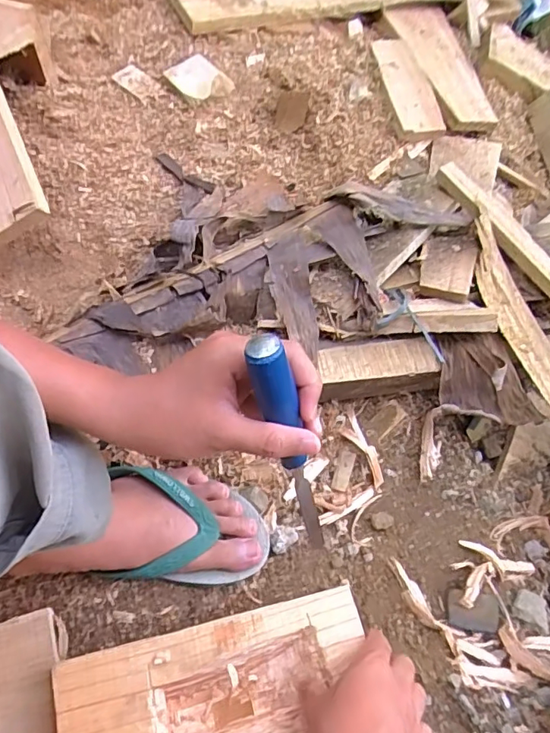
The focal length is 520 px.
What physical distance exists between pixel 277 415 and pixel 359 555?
0.294 metres

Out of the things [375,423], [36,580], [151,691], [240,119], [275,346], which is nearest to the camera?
[275,346]

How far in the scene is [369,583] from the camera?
0.531 m

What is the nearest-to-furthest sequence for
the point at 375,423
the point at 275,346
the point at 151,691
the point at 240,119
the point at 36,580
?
the point at 275,346 < the point at 151,691 < the point at 36,580 < the point at 375,423 < the point at 240,119

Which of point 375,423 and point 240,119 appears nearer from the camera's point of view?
point 375,423

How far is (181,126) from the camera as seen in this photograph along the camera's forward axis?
2.194 feet

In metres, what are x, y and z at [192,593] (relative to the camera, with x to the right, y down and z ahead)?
(-0.081, 0.223, 0.509)

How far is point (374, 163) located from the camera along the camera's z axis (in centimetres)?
70.2

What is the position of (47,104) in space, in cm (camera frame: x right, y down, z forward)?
(-28.8, -33.2, 65.7)

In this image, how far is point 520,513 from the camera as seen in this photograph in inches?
22.78

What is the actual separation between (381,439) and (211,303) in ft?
0.823

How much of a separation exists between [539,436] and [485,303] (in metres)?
0.177

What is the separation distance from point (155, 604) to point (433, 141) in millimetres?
690

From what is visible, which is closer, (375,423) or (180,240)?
(180,240)

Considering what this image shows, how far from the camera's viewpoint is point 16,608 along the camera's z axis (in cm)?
49.1

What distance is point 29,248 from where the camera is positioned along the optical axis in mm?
610

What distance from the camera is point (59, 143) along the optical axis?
2.127ft

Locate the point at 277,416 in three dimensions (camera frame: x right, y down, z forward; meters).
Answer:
(0.001, 0.031, 0.320)

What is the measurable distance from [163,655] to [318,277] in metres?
0.409

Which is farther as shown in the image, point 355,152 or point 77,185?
point 355,152

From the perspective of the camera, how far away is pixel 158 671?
1.419 feet

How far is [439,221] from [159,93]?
1.303 ft

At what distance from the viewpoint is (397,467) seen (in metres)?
0.593
